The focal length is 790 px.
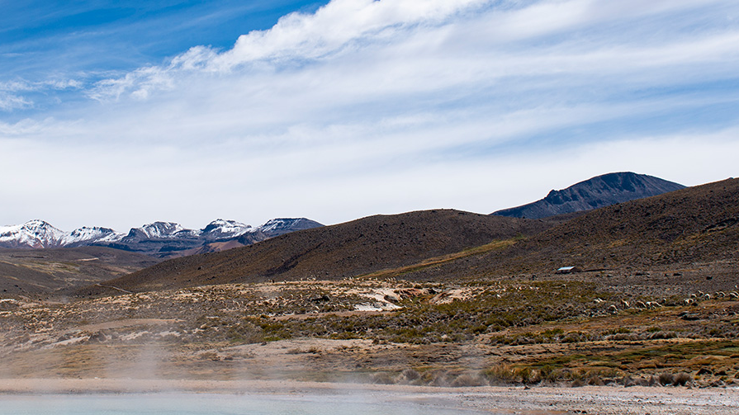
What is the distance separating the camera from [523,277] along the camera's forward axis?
74.1m

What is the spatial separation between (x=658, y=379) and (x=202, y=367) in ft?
52.2

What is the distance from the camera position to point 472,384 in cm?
2603

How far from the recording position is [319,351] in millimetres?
32770

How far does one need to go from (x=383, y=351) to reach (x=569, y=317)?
1474 centimetres

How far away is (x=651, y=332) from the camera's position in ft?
117

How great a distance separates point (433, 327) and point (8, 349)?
20.8 metres

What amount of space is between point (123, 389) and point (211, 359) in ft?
20.0

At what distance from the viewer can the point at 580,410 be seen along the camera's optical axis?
20.6m

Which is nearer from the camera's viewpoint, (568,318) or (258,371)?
(258,371)

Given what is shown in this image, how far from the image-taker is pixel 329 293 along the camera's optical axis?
52.0 m

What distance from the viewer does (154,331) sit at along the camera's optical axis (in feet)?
128

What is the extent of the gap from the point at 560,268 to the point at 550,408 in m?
62.2

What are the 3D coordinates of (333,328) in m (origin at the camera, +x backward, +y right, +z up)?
(-39.60, -2.00, -5.90)

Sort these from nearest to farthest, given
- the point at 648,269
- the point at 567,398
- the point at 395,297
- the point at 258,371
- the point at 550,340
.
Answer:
the point at 567,398 → the point at 258,371 → the point at 550,340 → the point at 395,297 → the point at 648,269

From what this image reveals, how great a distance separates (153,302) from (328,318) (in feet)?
44.8

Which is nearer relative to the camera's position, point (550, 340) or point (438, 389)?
point (438, 389)

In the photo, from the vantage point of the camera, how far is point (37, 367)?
32.1 meters

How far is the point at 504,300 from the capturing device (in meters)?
53.8

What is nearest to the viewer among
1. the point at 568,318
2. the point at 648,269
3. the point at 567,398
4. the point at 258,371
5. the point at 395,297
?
the point at 567,398

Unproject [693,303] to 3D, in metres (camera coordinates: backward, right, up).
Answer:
(-48.52, 17.66, -5.15)

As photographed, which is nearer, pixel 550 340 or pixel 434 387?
pixel 434 387

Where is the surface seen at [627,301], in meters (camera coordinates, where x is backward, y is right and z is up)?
(-51.02, 14.91, -5.42)
